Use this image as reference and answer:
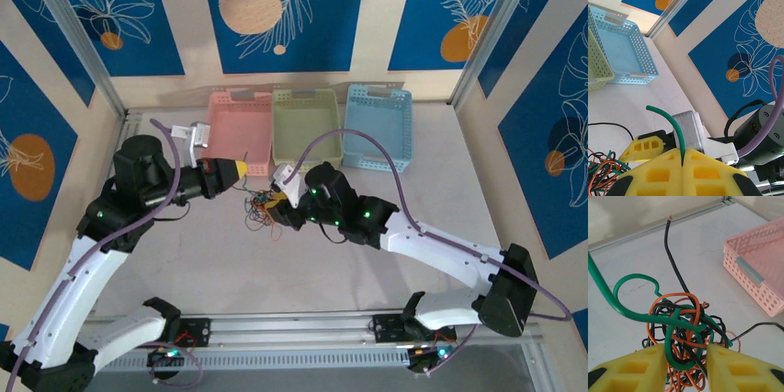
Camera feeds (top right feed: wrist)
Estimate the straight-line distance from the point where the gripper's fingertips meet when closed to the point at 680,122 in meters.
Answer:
0.067

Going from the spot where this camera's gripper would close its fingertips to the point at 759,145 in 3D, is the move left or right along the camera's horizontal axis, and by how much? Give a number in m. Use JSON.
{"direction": "right", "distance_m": 0.087}

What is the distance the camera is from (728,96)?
0.785m

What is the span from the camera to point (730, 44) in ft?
2.424

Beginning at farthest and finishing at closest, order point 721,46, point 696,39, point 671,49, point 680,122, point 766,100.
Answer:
point 671,49 → point 696,39 → point 721,46 → point 766,100 → point 680,122

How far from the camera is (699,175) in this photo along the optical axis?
2.86 inches

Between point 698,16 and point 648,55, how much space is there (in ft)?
1.085

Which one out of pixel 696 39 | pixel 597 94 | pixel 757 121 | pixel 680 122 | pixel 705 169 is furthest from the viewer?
pixel 696 39

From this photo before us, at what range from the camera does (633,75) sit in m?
0.545

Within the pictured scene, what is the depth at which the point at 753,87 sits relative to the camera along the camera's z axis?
2.368 feet

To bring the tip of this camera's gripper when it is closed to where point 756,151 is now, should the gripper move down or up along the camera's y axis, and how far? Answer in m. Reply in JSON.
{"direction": "down", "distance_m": 0.029}

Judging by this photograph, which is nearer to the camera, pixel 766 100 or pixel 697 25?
pixel 766 100

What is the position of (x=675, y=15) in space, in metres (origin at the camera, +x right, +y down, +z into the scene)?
(-0.053, -0.437, 0.846)

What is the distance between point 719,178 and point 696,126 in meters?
0.091

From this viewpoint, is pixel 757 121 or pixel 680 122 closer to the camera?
pixel 680 122

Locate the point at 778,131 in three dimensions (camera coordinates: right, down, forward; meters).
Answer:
(0.104, 0.038, 0.184)

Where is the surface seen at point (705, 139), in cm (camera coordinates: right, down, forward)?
(1.9, 3.9, 15.2)

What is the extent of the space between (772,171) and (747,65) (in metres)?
0.561

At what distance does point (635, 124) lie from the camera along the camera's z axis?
21.47 inches

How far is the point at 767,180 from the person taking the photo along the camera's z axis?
0.251 meters

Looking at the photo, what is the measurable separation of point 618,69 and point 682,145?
1.960ft

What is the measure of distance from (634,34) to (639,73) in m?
0.267

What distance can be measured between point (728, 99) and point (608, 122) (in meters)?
0.545

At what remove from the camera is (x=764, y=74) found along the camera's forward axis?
2.273ft

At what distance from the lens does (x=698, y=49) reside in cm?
81.9

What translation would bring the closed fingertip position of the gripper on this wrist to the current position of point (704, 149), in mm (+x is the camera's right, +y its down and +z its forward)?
(19, 13, 55)

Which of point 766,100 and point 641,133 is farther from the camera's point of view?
point 766,100
